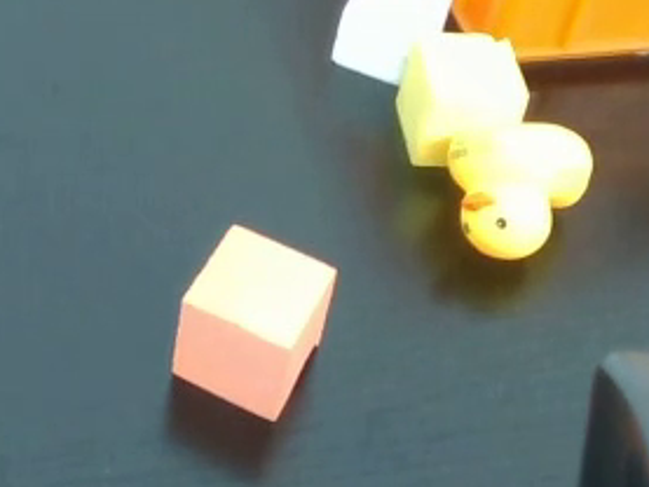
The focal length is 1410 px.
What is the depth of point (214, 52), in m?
0.570
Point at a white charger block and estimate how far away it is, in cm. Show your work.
Position in the image: (392, 10)
Endpoints: (343, 9), (420, 38)
Span in the image = √((420 − 343)² + (38 − 9)²) = 82 px
True span ≈ 3.2 cm
Depth = focal length × true span ÷ span in the image = 1410 × 3.2 ÷ 82 = 55.0 cm
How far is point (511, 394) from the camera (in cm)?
45.2
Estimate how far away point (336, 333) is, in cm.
46.5
